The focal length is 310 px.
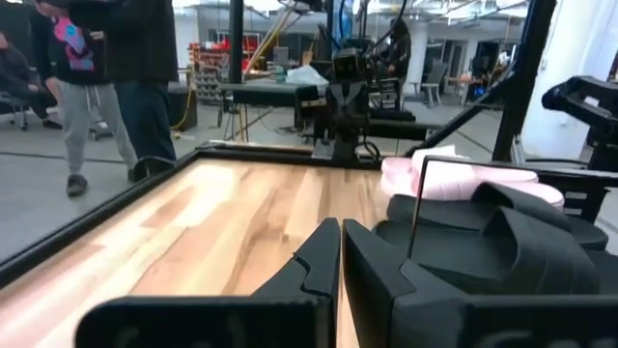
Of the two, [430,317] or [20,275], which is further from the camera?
[20,275]

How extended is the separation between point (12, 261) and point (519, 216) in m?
0.506

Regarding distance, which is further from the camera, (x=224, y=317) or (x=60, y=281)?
(x=60, y=281)

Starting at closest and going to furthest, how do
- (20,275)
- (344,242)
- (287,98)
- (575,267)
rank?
(344,242) < (575,267) < (20,275) < (287,98)

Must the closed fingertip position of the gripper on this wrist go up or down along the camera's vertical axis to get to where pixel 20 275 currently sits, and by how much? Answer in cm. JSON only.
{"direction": "down", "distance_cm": 8.5}

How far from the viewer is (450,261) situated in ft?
0.936

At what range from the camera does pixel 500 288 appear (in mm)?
254

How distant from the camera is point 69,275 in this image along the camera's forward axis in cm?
32.2

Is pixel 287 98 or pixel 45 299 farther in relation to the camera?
pixel 287 98

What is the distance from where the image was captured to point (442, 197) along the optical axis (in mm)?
433

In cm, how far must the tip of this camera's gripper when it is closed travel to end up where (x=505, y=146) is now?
71.1

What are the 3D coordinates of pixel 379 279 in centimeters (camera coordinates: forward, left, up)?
(6.4, -1.4, -2.2)

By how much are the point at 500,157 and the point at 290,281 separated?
29.89 inches

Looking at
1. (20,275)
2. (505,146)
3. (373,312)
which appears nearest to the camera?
(373,312)

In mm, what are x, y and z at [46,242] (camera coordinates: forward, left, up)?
(355, 305, -78)

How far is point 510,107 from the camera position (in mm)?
660

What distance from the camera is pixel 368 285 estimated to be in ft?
0.235

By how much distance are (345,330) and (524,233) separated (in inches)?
6.78

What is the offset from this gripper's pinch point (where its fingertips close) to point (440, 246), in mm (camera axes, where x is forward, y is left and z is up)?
(198, -117, -52)

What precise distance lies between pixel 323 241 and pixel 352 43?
0.533 meters

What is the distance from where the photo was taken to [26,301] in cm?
28.9

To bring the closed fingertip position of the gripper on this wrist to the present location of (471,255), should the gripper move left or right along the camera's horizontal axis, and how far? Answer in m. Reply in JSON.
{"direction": "right", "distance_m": 0.141}

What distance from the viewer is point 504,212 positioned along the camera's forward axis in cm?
29.7

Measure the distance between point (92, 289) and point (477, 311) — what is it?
1.220ft

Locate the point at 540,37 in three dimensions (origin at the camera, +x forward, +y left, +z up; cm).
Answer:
(60.9, -44.9, 27.0)

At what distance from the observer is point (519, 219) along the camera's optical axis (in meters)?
0.274

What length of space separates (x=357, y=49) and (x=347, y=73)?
0.044 metres
